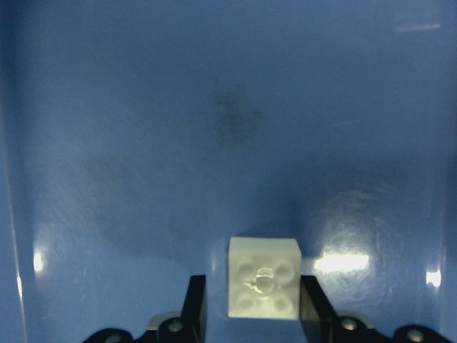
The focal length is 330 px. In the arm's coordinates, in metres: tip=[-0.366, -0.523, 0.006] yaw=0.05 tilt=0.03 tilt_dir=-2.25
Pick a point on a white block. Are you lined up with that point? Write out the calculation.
White block: pixel (263, 286)
Going straight down, the gripper lands at: (256, 291)
Error right in the picture: about 0.002 m
Error up in the picture: about 0.009 m
Picture right, in the arm's axes = (cos(yaw), sin(yaw)) = (cos(0.05), sin(0.05)) = (0.999, 0.050)
Picture up, in the arm's axes = (-sin(yaw), cos(yaw)) = (-0.050, 0.999)
Move = error right * picture right + error up * picture up = 0.002 * (0.999, 0.050) + 0.009 * (-0.050, 0.999) = (0.002, 0.009) m
Goal = tip + move = (-0.366, -0.523) + (0.002, 0.009) = (-0.364, -0.514) m
Distance to move = sqrt(0.002^2 + 0.009^2) = 0.009 m
Lined up (within 0.02 m)? 0.009 < 0.02, so yes
